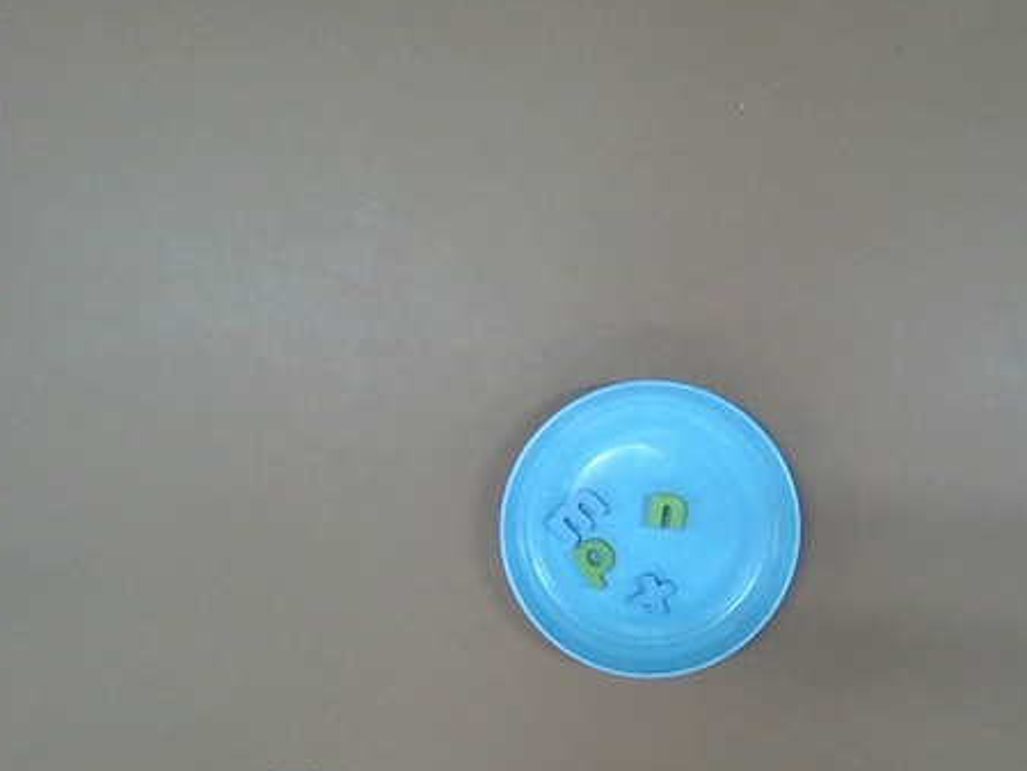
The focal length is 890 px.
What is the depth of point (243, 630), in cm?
61.2
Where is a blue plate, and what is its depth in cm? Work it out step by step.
Location: (650, 513)
Edge pixels: (502, 528), (799, 528)
Apparent span = 799 - 502 = 297 px
Physical span ≈ 19.8 cm
Distance from the camera = focal length · physical span / apparent span = 890 · 19.8 / 297 = 59.3 cm
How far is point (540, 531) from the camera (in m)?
0.604
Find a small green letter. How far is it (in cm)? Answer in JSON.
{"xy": [595, 554], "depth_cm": 60.8}
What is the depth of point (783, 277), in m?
0.602
